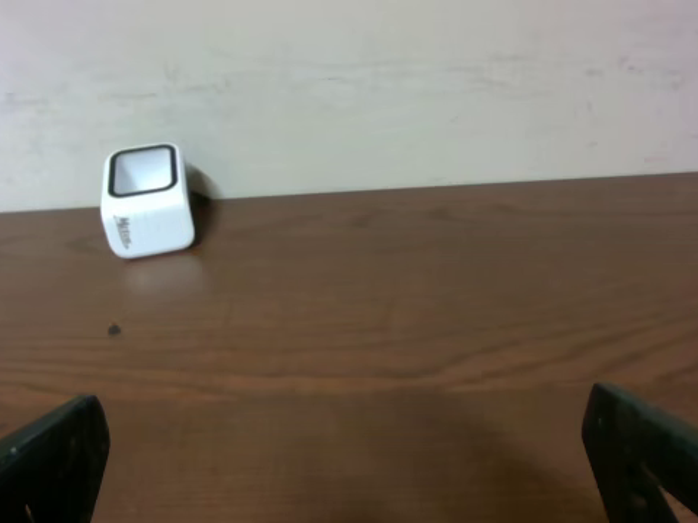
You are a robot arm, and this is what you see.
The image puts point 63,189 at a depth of 60.0 centimeters.
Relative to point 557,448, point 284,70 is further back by 25.0 centimeters.
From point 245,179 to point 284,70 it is 14.2 centimeters.
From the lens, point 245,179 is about 58.9 centimeters away.
